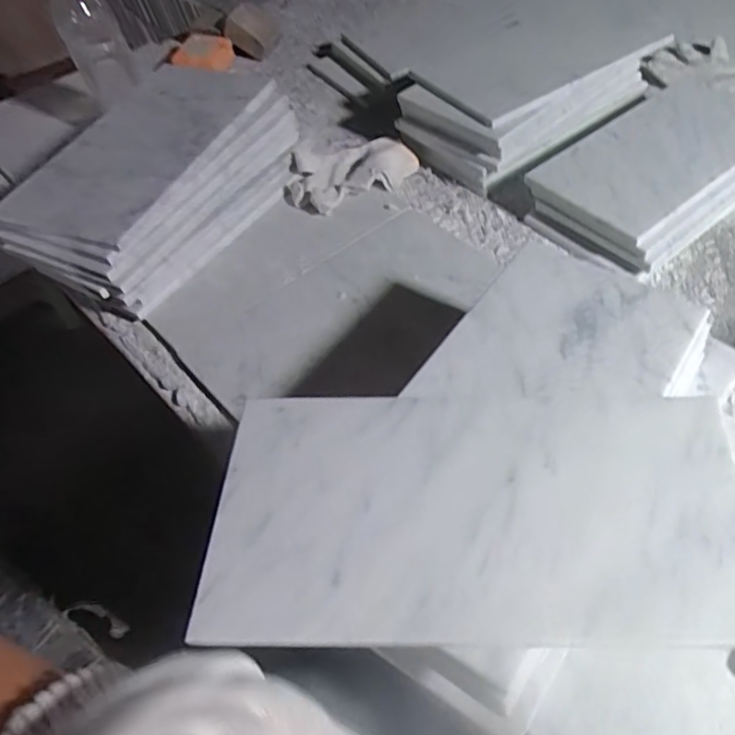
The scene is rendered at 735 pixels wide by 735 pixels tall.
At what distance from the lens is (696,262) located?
60.5 centimetres

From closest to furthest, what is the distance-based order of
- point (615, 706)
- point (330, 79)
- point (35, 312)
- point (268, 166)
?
point (615, 706) < point (268, 166) < point (330, 79) < point (35, 312)

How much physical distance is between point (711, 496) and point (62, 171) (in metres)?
0.687

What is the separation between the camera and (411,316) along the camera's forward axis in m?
0.602

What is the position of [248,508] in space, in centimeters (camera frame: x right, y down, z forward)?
(-6.7, 8.3, 35.5)

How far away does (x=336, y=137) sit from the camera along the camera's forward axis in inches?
33.00

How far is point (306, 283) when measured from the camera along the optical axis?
65.2cm

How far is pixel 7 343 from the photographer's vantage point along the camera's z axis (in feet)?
5.585

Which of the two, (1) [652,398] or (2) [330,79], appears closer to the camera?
(1) [652,398]

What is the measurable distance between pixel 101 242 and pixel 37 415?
4.351ft

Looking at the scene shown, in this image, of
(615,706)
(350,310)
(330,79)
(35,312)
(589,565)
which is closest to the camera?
(589,565)

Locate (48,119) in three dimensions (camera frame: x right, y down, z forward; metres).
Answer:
(-0.439, -0.345, 0.942)

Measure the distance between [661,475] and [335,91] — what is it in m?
0.763

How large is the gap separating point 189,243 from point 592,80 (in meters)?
0.509

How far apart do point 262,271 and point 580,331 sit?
0.380 m

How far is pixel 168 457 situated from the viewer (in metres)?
1.795

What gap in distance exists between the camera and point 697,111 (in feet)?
2.333

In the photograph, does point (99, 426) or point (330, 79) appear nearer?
point (330, 79)

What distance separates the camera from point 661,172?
62.5 centimetres

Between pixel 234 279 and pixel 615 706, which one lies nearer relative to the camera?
pixel 615 706

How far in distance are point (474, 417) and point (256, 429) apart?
0.138 m

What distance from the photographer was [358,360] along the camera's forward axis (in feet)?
1.892

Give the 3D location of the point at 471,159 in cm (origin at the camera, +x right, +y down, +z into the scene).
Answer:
(12.5, -24.1, 70.2)
